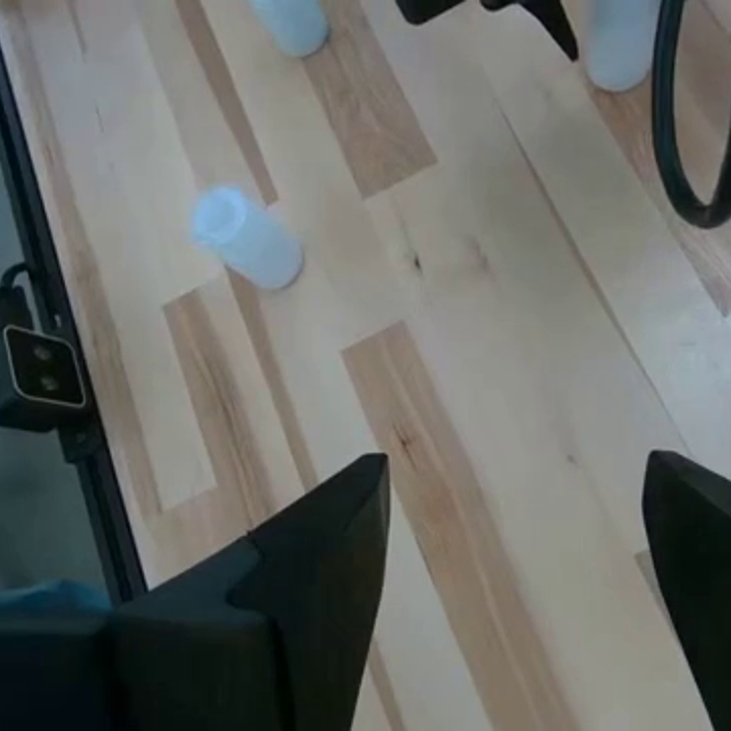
Input: Find the distance between the bottle at (240, 234) and the camera. (in mm)
Output: about 309 millimetres
Input: Is the gripper currently to the right of the bottle at (240, 234), so that it must move left? (yes/no)
Output: yes
